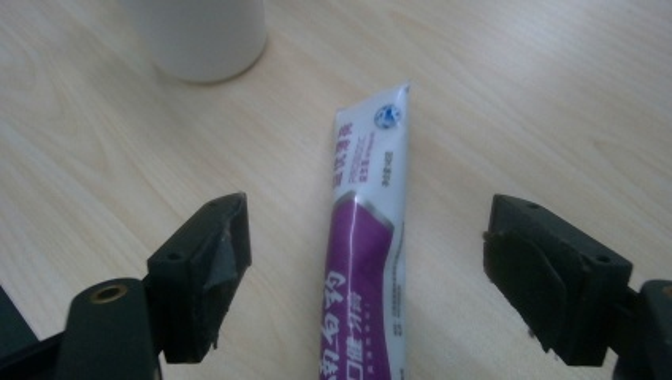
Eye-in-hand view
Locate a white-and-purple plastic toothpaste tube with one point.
column 365, row 244
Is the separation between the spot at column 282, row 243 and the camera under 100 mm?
No.
